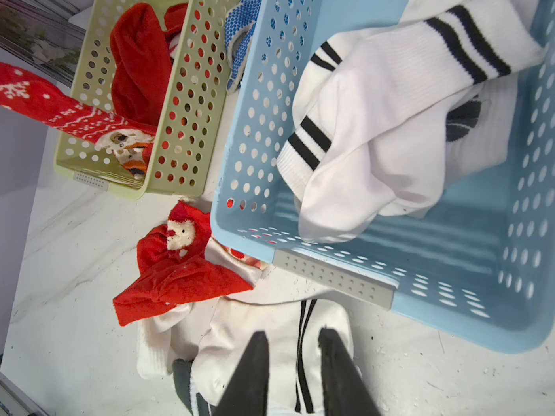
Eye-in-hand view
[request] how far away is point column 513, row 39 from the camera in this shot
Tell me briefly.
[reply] From the viewpoint of this photo, point column 513, row 39 is 17.1cm away.
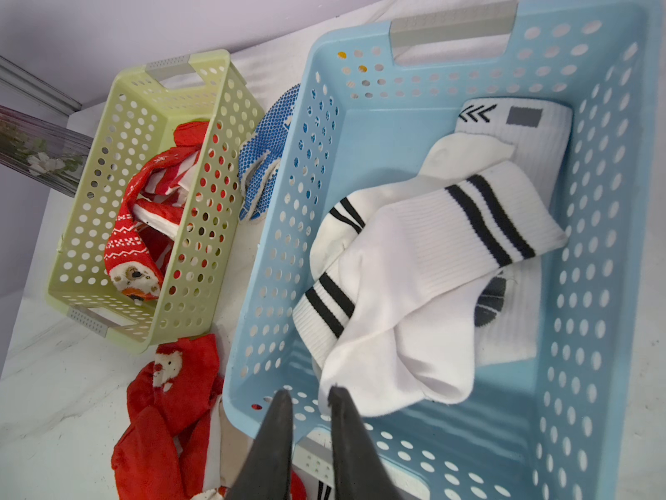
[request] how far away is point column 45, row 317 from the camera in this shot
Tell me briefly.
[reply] From the viewpoint of this photo, point column 45, row 317 is 44.0cm away.
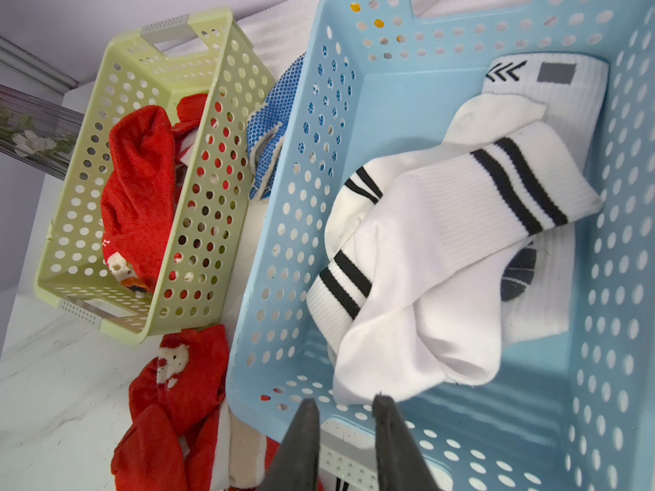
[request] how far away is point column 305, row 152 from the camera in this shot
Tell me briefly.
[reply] From the viewpoint of this photo, point column 305, row 152 is 22.7cm away.
